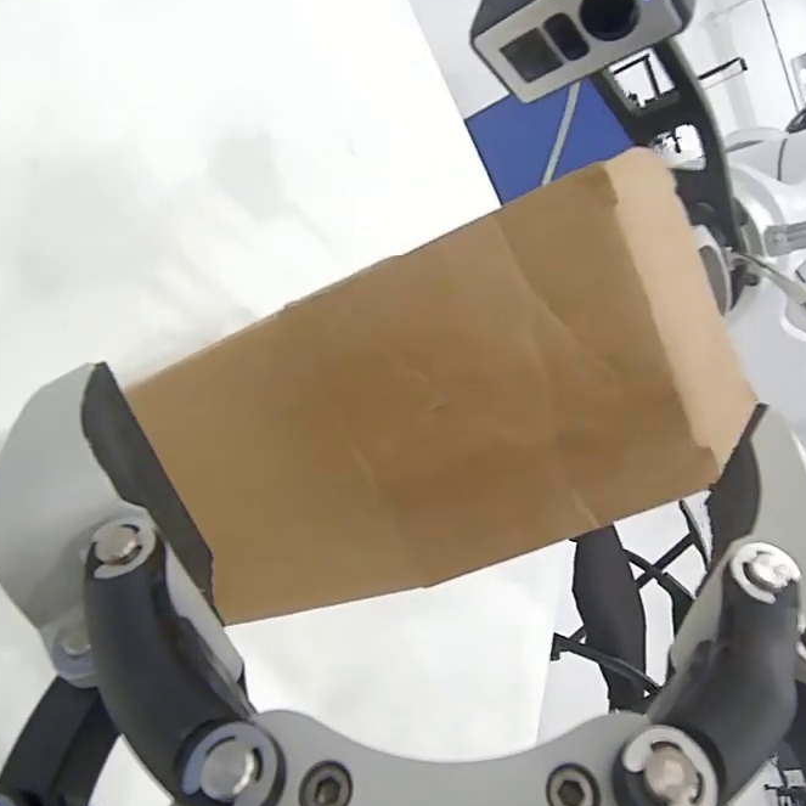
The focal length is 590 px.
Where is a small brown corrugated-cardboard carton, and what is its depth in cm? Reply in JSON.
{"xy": [535, 378], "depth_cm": 13.0}
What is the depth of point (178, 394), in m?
0.151
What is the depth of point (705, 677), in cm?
6.7
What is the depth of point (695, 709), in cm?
6.4
